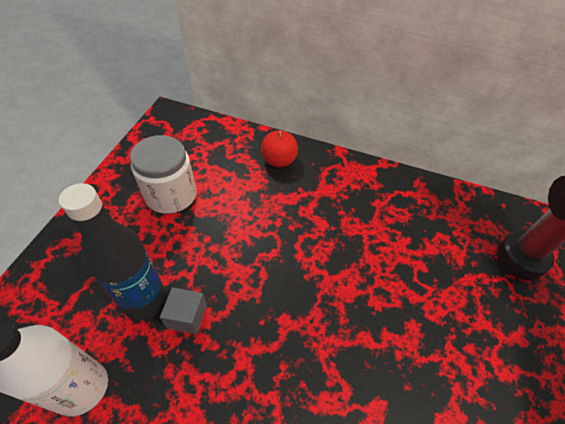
How far is the point at x=176, y=257 from where the picture was taken (cm)? Tell me briefly. Answer: 58.7 cm, roughly.
In the actual world, the bottle @ x=40, y=368 is how far from the jar @ x=163, y=173 (cm)? Tell me briefly. Answer: Estimated: 28.0 cm.
Nearer to camera: the block @ x=183, y=310, or the bottle @ x=40, y=368? Tell me briefly. Answer: The bottle is nearer the lens.
Hey, which is nearer the camera, the point at x=401, y=188 or the jar @ x=163, y=173? Tell me briefly. Answer: The nearer one is the jar @ x=163, y=173.
Which one is deeper in the image, the point at x=45, y=352 or the point at x=43, y=312? Tell me briefly. Answer: The point at x=43, y=312 lies farther out.
